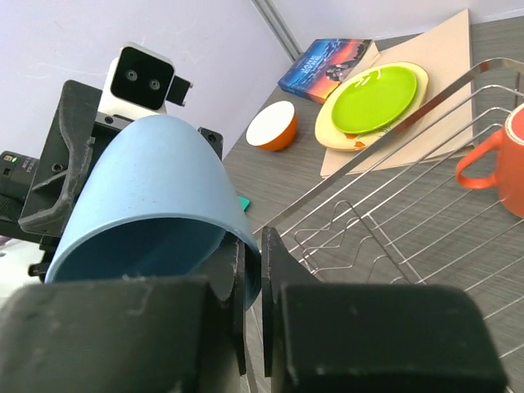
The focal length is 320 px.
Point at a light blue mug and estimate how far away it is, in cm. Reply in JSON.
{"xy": [157, 206], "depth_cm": 9.5}
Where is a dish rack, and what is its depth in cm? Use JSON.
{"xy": [403, 224], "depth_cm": 41.8}
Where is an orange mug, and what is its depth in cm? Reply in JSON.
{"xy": [506, 141], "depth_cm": 27.1}
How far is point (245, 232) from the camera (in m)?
0.111
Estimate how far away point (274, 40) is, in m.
0.837
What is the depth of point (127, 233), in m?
0.148
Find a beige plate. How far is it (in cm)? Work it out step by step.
Position in the image: (328, 135)
Endpoints: (319, 142), (418, 66)
Apparent size = √((418 - 319)² + (142 - 66)²) = 125 px
True size ≈ 20.1 cm
Distance = focal length · true size / apparent size = 320 · 20.1 / 125 = 51.5 cm
